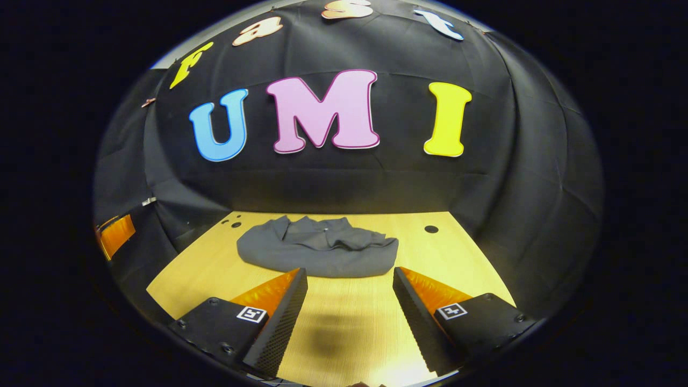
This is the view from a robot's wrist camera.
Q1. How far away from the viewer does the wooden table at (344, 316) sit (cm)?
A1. Roughly 28.8 centimetres

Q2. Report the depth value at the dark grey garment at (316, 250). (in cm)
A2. Roughly 50.9 centimetres

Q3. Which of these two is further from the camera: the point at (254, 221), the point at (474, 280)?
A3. The point at (254, 221)

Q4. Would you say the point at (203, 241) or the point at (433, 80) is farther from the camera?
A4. The point at (203, 241)

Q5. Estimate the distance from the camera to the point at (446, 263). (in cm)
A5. Roughly 41.3 centimetres

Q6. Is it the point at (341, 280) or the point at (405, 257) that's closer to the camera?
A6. The point at (341, 280)

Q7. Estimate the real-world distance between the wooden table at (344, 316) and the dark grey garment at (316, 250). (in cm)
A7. Roughly 26.0 centimetres

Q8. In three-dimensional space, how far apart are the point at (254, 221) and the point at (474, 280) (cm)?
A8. Roughly 89.9 centimetres

